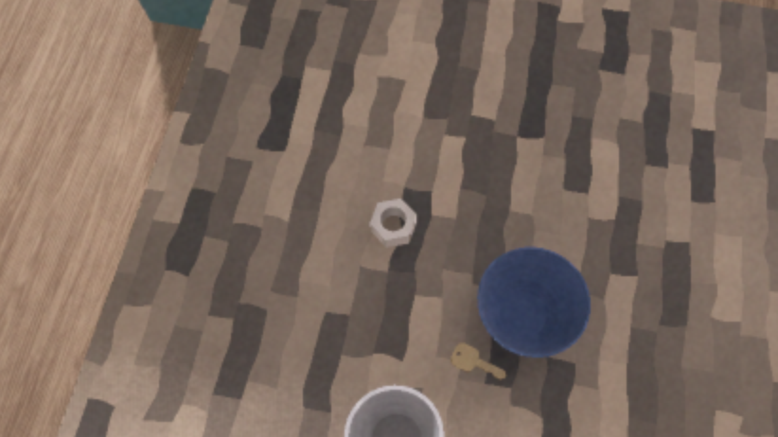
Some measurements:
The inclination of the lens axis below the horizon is 67°.
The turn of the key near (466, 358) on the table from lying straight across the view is 27°.
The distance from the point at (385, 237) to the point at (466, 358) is 13.4 centimetres.
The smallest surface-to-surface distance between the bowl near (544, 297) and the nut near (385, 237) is 8.4 centimetres.
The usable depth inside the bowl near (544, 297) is 4.9 centimetres.
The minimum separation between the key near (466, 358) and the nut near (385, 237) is 10.9 centimetres.
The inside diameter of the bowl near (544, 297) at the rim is 9.3 centimetres.
